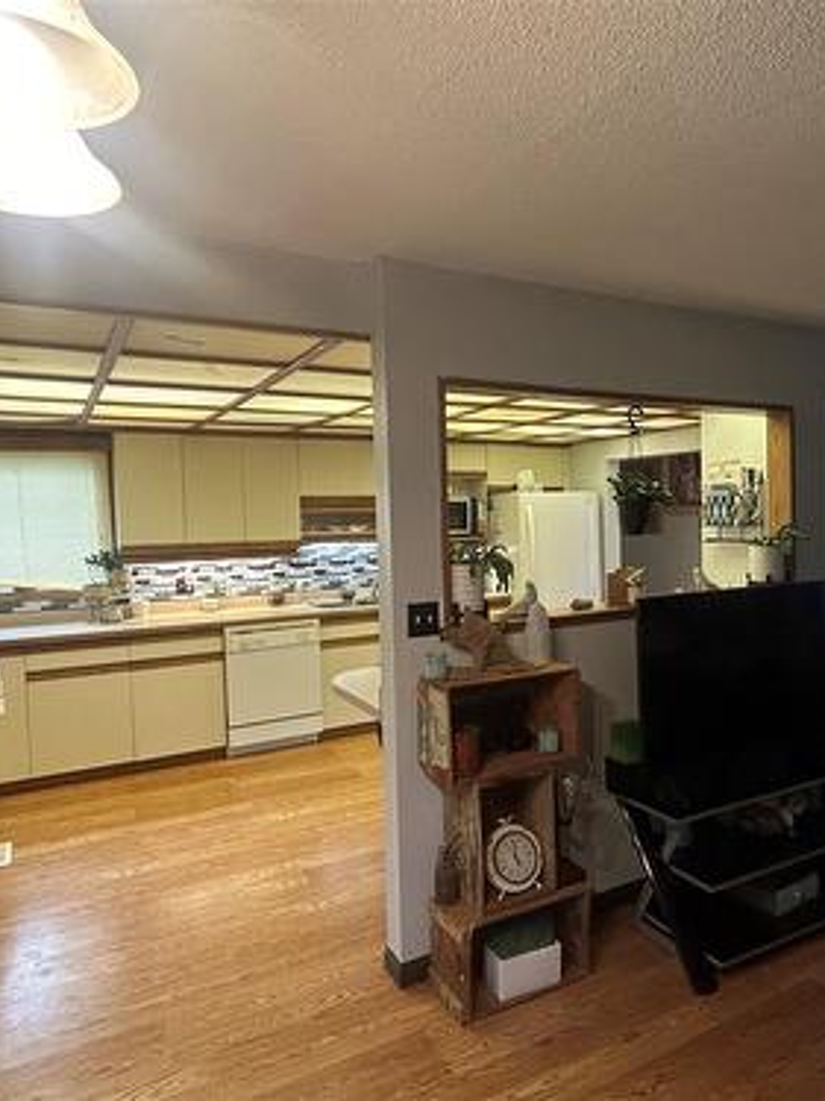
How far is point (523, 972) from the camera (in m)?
2.355
